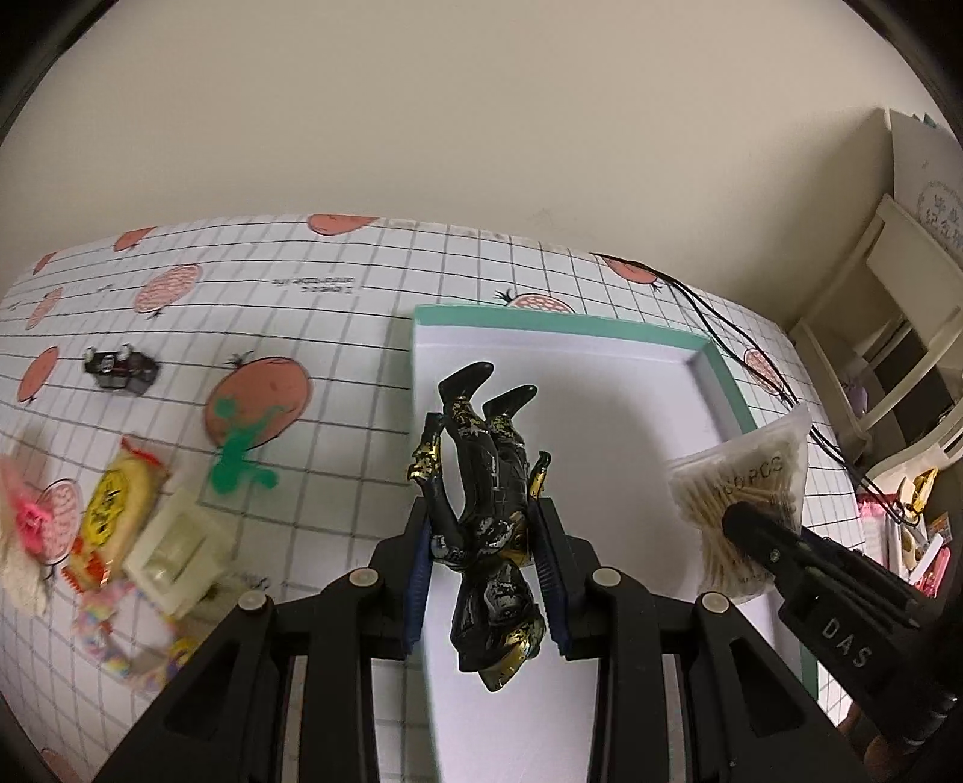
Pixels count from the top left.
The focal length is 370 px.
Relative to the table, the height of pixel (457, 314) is 26mm.
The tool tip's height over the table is 45mm.
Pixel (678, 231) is 38mm above the table.
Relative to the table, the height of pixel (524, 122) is 105mm.
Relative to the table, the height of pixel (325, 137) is 71mm.
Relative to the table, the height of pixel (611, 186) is 61mm.
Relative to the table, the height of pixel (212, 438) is 0mm.
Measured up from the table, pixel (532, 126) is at 103mm.
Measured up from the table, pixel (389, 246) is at 0mm.
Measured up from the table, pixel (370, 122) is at 87mm.
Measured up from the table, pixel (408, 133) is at 76mm.
